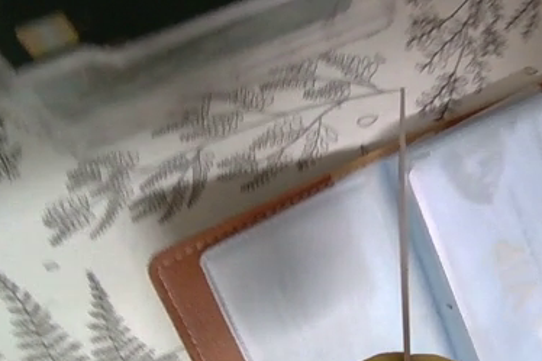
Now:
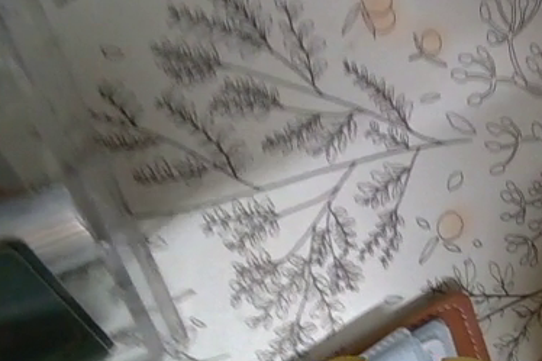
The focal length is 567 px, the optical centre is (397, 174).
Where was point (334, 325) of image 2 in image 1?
[481, 82]
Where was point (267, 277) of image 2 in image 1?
[433, 31]
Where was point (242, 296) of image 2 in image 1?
[414, 43]
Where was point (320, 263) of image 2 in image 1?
[475, 27]
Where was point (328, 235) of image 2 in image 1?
[482, 5]
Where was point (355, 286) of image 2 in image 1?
[501, 53]
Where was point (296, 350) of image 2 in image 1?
[451, 97]
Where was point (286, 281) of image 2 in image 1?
[447, 38]
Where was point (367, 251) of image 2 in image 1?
[512, 24]
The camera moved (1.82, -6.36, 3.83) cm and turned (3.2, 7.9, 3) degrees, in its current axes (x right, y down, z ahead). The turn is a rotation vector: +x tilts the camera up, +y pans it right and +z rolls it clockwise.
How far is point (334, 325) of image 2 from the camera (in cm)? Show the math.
Match in image 1: (481, 82)
Lens distortion: small
With the camera's turn undone = (481, 82) rotated by (-3.2, -7.9, -3) degrees = (398, 113)
Shift in y = 113 - 325 = -212 px
Pixels from centre = 113 - 174 = -61 px
Depth = (focal length × move down - pixels from centre × move ahead) / shift = (567 × (-6.36) - (-61) × 3.83) / (-212) = (-3606.12 - (-233.63)) / (-212) = -3372.49 / (-212) = 15.9 cm
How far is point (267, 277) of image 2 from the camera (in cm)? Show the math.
Match in image 1: (433, 31)
Lens distortion: small
With the camera's turn undone = (433, 31) rotated by (-3.2, -7.9, -3) degrees = (348, 64)
Shift in y = 64 - 277 = -213 px
Pixels from centre = 64 - 174 = -110 px
Depth = (focal length × move down - pixels from centre × move ahead) / shift = (567 × (-6.36) - (-110) × 3.83) / (-213) = (-3606.12 - (-421.3)) / (-213) = -3184.82 / (-213) = 15.0 cm
